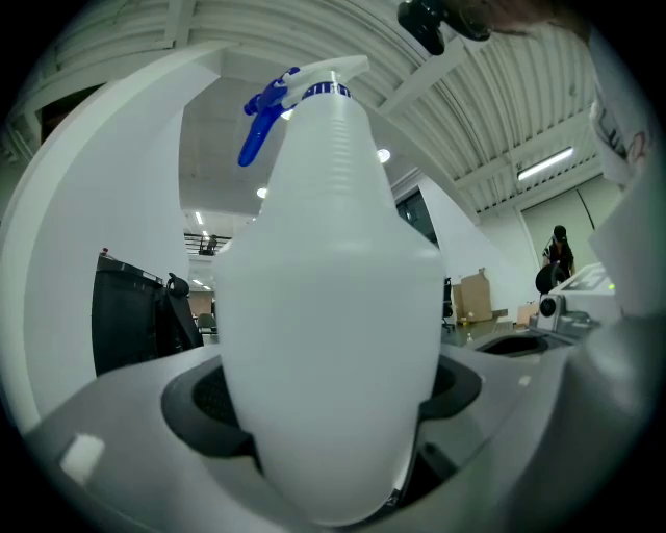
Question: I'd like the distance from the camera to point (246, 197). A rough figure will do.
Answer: roughly 530 centimeters

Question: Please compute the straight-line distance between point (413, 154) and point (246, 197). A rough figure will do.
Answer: roughly 589 centimeters

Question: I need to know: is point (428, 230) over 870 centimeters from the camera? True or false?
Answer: false

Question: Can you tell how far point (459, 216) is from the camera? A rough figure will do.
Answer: roughly 338 centimeters

